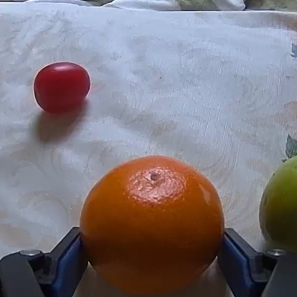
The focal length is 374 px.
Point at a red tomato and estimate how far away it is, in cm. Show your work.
Position in the image: (61, 87)
Edge pixels: (33, 92), (90, 83)
Apparent size = sqrt((90 - 33)**2 + (92 - 83)**2) = 58 px
Physical size ~ 3.4 cm
Distance from the camera = focal length * physical size / apparent size = 374 * 3.4 / 58 = 21.9 cm
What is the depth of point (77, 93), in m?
0.21
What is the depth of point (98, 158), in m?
0.20
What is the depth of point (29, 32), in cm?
27.6
